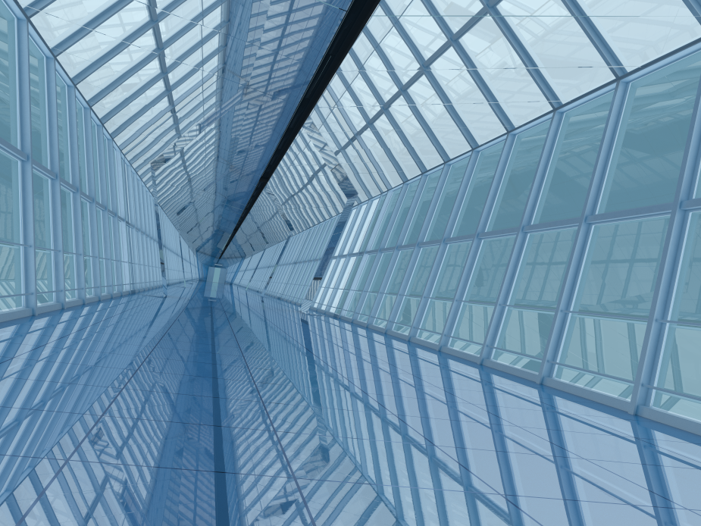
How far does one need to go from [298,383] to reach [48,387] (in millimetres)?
2365

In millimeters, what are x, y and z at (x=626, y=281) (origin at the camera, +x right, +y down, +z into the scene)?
(15595, 900, 38549)

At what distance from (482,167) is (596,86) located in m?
26.3

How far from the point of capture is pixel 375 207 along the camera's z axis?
2388 centimetres

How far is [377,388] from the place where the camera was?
6.84m

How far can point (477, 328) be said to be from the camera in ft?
104

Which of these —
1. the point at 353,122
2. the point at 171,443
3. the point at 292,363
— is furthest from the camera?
the point at 353,122

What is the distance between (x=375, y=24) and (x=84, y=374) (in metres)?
4.18

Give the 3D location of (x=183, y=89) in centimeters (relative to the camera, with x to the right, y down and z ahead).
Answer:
(-303, -303, 1126)

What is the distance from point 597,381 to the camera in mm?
36944

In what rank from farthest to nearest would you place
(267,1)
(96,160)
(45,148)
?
1. (96,160)
2. (45,148)
3. (267,1)

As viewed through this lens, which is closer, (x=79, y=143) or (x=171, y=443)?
(x=171, y=443)

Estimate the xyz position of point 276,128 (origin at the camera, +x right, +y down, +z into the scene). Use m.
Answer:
(-1.41, -2.46, 11.98)

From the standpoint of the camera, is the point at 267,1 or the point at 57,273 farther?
the point at 57,273

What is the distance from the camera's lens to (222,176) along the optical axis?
793 inches

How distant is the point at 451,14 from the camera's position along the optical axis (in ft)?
20.9

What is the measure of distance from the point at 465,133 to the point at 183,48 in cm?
667

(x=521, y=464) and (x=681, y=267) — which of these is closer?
(x=521, y=464)

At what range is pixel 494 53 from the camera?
7.90 meters

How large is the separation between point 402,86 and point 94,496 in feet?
24.4

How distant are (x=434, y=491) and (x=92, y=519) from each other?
160cm

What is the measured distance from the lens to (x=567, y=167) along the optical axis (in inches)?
1505

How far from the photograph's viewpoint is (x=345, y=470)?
12.0 ft
